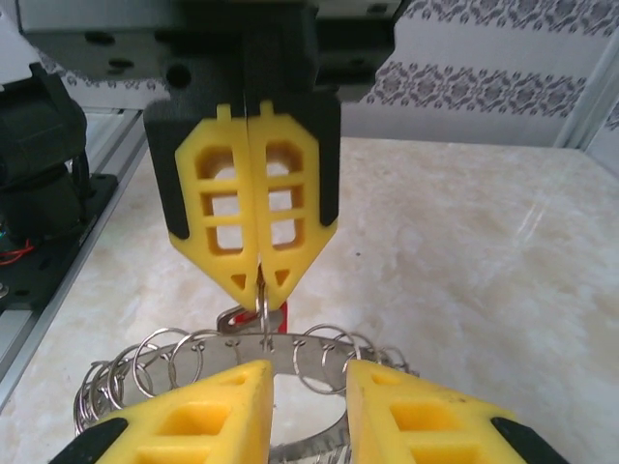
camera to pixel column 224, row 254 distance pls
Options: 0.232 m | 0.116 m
0.116 m
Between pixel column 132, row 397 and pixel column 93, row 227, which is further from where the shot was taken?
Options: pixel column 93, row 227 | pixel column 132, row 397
pixel column 93, row 227
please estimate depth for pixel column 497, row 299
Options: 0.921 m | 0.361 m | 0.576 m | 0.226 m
0.361 m
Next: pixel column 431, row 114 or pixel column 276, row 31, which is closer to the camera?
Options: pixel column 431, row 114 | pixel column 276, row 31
pixel column 276, row 31
